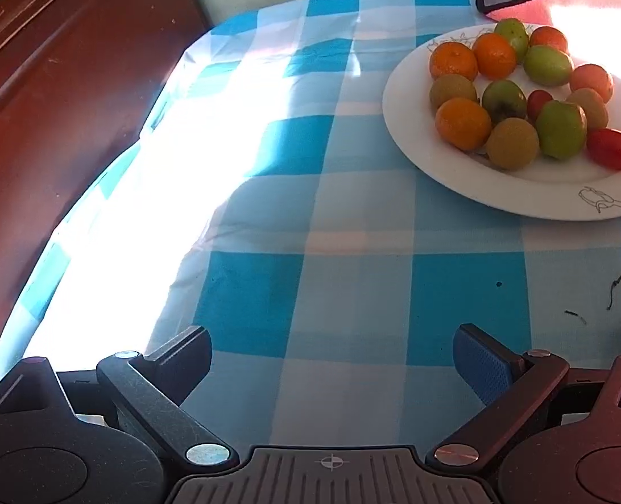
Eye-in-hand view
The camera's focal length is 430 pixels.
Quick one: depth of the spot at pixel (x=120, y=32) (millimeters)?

309 mm.

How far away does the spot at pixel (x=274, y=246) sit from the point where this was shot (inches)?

9.1 in.

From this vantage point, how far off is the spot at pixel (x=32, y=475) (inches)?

2.0 in.

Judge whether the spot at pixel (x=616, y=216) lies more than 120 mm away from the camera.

Yes.

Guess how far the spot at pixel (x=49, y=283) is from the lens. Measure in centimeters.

25.9 cm.

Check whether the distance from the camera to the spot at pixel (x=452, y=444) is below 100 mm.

Yes.

